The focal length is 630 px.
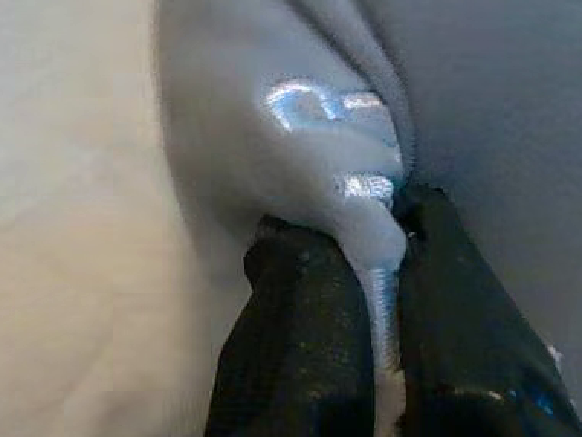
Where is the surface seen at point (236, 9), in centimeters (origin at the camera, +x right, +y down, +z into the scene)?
(-0.9, -3.5, 10.4)

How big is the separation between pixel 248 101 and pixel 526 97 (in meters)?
0.05

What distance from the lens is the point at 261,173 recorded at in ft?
0.28

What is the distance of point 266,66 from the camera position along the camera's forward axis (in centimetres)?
9.6

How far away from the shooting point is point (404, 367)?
0.07 meters

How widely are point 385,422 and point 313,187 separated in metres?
0.03

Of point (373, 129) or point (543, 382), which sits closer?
point (543, 382)

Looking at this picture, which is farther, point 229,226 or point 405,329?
point 229,226

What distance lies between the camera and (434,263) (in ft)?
0.24

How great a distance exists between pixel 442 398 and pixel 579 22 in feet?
0.25

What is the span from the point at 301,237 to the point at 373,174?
0.01m

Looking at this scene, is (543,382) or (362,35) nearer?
(543,382)

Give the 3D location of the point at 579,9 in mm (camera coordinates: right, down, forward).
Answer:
(50, -36, 105)

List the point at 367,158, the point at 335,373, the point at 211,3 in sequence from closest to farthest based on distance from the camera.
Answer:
the point at 335,373, the point at 367,158, the point at 211,3

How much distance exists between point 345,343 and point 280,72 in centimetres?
4.7

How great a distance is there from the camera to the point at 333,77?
97mm

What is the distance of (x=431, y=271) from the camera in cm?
7.2

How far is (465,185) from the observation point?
0.332 ft

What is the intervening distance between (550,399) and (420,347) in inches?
0.53

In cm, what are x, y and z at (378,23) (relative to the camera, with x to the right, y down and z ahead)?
(1.4, -3.2, 10.1)

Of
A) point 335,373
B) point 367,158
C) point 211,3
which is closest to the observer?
point 335,373

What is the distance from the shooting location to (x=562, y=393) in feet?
0.21

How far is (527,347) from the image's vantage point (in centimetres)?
6.6
